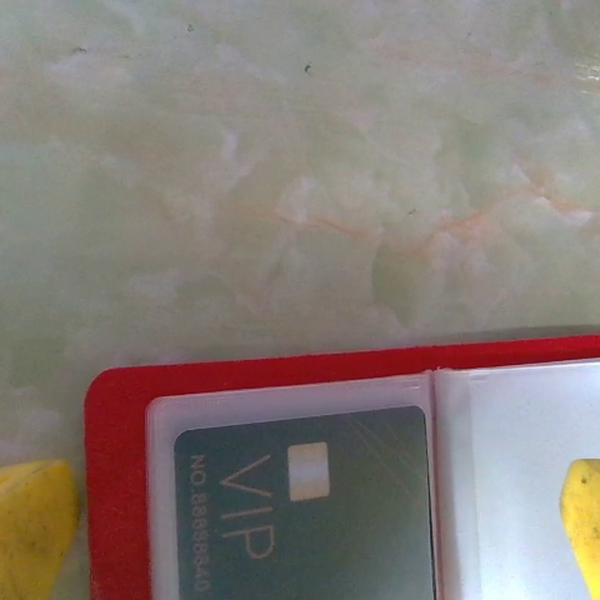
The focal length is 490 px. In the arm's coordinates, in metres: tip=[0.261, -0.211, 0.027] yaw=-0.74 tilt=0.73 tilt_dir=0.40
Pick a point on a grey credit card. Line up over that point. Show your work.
Grey credit card: pixel (311, 500)
Spot straight below the gripper: (304, 447)
Offset right in the picture: about 0.002 m
Offset up in the picture: about -0.011 m
Picture right, in the arm's axes = (cos(yaw), sin(yaw)) = (cos(-0.74), sin(-0.74)) = (0.738, -0.674)
Picture up, in the arm's axes = (-sin(yaw), cos(yaw)) = (0.674, 0.738)
Move = offset right * picture right + offset up * picture up = 0.002 * (0.738, -0.674) + (-0.011) * (0.674, 0.738) = (-0.006, -0.009) m
Target = tip + move = (0.261, -0.211) + (-0.006, -0.009) = (0.255, -0.220) m
Length of the move = sqrt((-0.006)^2 + (-0.009)^2) = 0.011 m
Lined up already (within 0.02 m)? 0.011 < 0.02, so yes
